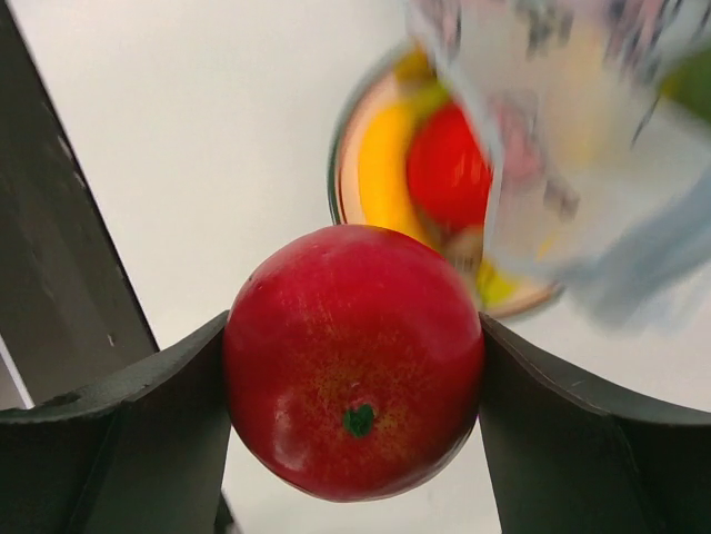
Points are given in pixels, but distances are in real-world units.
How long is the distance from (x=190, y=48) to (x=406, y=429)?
0.326m

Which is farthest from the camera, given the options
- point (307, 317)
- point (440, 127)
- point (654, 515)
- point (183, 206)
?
point (183, 206)

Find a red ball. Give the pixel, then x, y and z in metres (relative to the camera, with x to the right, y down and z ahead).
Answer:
[447, 167], at (0.052, -0.056, 0.261)

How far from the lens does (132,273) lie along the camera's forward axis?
34.4cm

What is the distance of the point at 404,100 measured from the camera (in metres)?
0.273

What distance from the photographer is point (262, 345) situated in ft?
0.342

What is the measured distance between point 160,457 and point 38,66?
37.3cm

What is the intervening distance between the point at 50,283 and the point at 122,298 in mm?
60

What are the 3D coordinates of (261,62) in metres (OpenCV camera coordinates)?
(-0.072, -0.144, 0.320)

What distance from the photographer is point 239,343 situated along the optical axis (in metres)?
0.109

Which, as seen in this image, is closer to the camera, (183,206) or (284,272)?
(284,272)

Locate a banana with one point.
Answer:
(388, 167)

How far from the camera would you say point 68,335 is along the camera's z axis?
1.146ft

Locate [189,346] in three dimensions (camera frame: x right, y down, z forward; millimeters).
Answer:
(-42, 21, 106)

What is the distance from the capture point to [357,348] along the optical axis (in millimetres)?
100

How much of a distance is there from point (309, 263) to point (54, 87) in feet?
1.125

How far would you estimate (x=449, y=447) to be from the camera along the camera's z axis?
0.109 m

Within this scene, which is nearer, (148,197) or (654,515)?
(654,515)

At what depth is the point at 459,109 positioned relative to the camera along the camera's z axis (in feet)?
0.860
